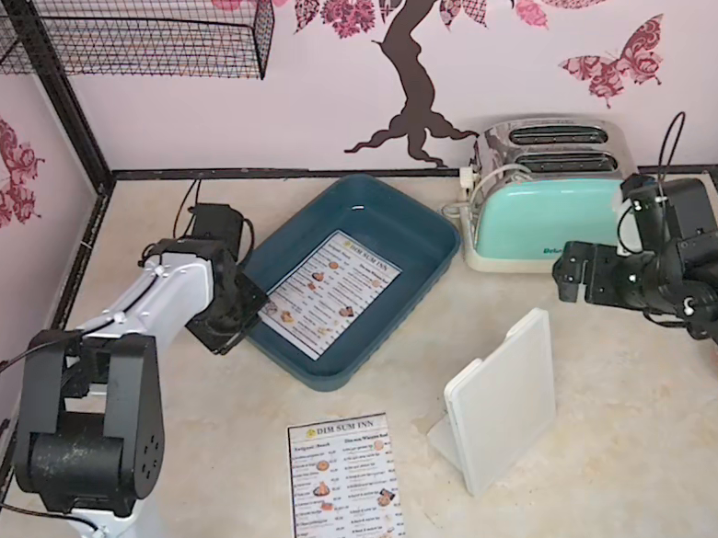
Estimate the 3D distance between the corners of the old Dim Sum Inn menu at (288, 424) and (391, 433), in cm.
14.3
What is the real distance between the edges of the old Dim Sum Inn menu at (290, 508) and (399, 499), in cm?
14.1
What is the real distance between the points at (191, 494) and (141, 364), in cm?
44.5
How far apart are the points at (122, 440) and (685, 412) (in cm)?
76.3
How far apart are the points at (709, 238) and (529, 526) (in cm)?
45.8
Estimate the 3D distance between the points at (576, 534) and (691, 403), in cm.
26.4
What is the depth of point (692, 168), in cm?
127.6
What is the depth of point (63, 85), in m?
1.088
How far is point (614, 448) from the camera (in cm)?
90.6
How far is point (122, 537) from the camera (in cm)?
54.2
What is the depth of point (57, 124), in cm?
112.9
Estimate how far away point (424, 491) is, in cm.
87.0
